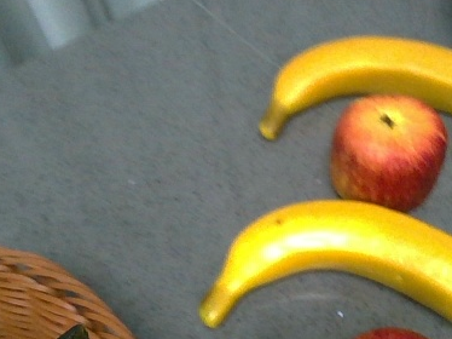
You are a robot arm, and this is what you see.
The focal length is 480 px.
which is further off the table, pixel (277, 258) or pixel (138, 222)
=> Pixel (277, 258) is higher.
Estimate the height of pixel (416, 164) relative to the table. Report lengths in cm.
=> Its height is 5 cm.
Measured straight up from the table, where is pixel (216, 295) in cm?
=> It's 2 cm up.
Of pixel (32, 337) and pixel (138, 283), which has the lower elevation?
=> It's pixel (138, 283).
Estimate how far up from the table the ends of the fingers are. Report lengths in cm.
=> The drop is 16 cm.
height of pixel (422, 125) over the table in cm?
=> Its height is 6 cm.
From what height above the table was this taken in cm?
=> It's 26 cm up.
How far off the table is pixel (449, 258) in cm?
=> It's 3 cm up.
